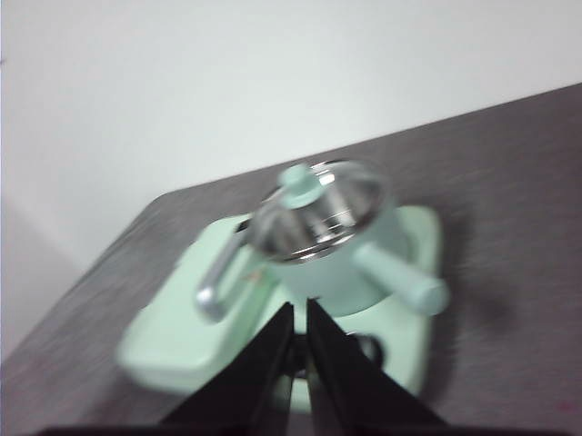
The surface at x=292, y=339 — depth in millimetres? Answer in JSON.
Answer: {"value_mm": 110}
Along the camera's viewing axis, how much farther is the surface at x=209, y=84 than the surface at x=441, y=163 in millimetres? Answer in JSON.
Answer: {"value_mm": 223}
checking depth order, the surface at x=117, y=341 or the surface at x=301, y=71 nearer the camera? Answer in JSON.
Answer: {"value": "surface at x=117, y=341"}
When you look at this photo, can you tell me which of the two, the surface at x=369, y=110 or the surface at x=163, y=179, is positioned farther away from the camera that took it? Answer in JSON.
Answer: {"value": "surface at x=163, y=179"}
